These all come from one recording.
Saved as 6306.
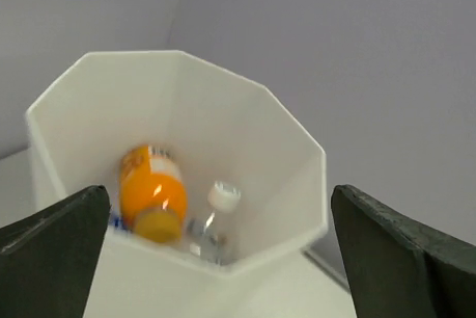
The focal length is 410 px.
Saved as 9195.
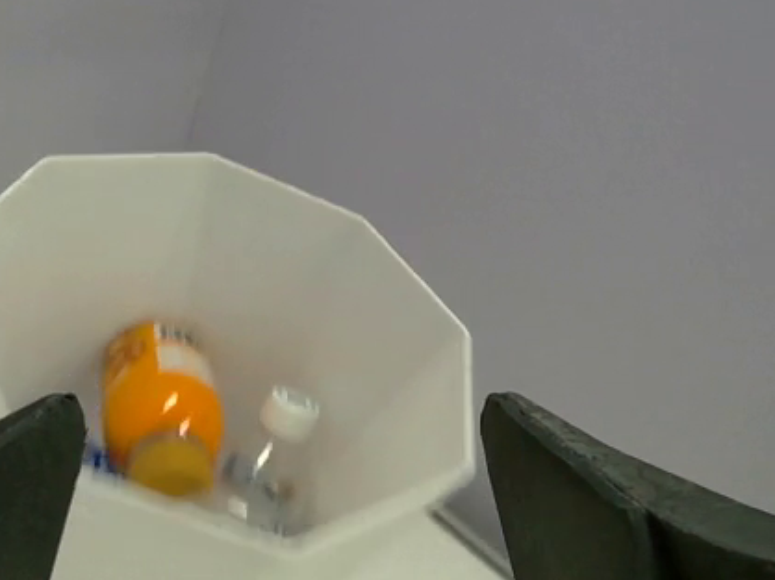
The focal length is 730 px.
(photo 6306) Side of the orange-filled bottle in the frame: left.
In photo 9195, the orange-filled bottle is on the left.
